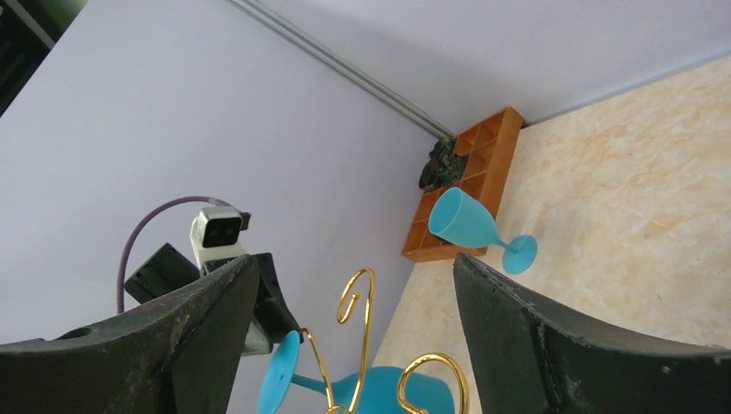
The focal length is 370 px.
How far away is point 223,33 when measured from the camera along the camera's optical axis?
2.873 feet

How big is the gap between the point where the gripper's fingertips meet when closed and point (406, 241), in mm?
818

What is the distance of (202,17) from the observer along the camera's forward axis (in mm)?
861

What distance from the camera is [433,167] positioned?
3.195 feet

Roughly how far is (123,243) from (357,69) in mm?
675

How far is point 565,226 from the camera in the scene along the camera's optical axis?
58.6cm

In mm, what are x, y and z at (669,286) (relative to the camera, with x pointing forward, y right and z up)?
(413, 341, -87)

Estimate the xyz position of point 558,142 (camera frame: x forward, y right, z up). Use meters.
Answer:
(0.700, 0.363, 0.126)

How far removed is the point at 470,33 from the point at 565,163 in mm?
296

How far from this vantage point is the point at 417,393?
358 millimetres

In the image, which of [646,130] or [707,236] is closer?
[707,236]

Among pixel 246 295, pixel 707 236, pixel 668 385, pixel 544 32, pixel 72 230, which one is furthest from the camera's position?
pixel 72 230

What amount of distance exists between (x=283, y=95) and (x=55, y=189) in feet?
1.694

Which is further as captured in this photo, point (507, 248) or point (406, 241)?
point (406, 241)

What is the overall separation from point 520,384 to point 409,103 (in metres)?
0.970

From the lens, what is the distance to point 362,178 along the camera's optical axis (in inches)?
38.02

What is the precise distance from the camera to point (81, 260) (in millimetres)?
751

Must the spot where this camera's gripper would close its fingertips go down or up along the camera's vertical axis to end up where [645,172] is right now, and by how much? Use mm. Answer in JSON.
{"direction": "up", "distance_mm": 72}

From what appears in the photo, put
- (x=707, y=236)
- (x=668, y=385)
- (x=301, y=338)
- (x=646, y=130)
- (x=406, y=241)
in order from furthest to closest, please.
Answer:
(x=406, y=241) > (x=646, y=130) > (x=707, y=236) > (x=301, y=338) > (x=668, y=385)

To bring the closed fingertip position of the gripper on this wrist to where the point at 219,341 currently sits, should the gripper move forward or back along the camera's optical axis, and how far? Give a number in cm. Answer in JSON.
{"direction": "back", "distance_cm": 4.1}

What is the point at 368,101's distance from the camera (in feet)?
3.240

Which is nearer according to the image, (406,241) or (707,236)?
(707,236)

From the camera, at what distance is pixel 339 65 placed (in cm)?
94.5

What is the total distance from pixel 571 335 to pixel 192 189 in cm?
87.3

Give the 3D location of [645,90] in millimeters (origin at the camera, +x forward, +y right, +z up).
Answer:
(578, 439, 187)

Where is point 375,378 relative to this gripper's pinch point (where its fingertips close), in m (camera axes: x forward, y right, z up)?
(0.206, 0.013, -0.141)
